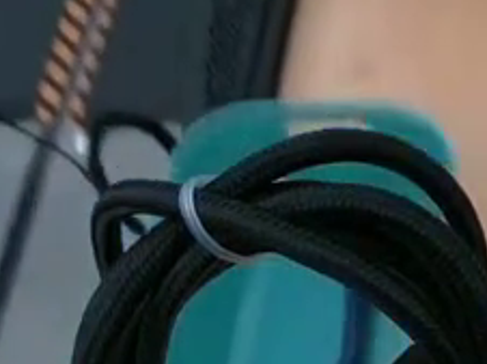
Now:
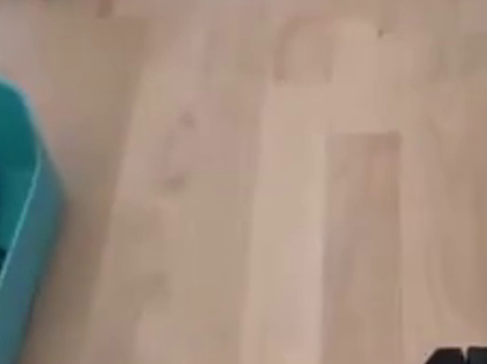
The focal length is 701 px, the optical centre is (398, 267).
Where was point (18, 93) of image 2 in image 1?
[439, 130]
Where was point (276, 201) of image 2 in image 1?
out of view
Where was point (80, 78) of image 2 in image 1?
[456, 68]
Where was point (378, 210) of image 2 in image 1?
out of view
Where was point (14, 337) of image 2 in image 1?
out of view
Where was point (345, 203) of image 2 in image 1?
out of view
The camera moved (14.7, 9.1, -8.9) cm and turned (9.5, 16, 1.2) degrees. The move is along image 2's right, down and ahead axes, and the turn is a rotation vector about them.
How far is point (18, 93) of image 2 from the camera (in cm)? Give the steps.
Match in image 1: (439, 130)
Lens distortion: small
With the camera's turn undone = (439, 130) rotated by (-9.5, -16, -1.2) degrees = (240, 248)
Disparity in x = 240 - 18 = 222 px
Pixels from centre = 240 - 398 = -158 px
Depth = (focal length * move right - pixels from centre * move ahead) / disparity = (701 * 14.7 - (-158) * (-8.9)) / 222 = (10304.7 - 1406.2) / 222 = 8898.5 / 222 = 40.1 cm
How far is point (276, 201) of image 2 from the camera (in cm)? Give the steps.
Match in image 1: out of view, so can't triangulate
Estimated depth ~ 44.6 cm
